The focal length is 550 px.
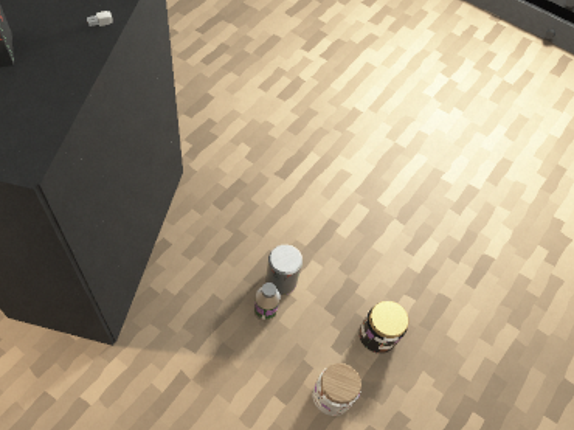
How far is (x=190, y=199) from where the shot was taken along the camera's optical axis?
137.2cm

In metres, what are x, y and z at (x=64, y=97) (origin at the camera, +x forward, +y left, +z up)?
(0.763, 0.307, 0.162)

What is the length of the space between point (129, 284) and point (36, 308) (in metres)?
0.193

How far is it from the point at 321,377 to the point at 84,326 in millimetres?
489

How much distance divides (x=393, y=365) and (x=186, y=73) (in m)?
0.985

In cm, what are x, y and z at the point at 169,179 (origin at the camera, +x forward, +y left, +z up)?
(129.9, 27.7, 8.3)

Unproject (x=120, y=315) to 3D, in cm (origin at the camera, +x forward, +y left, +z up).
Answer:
(113.5, 35.4, -21.3)

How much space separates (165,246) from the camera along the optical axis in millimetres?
1292

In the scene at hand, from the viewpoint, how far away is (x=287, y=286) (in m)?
1.214

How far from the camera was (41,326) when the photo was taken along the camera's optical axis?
1148 mm

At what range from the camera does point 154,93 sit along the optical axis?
1055 mm

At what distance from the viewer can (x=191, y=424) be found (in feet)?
3.511

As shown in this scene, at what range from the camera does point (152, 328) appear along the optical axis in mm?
1175

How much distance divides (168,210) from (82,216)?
20.22 inches

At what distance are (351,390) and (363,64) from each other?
3.335 ft

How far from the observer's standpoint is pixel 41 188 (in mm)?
687

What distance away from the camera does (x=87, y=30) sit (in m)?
0.839
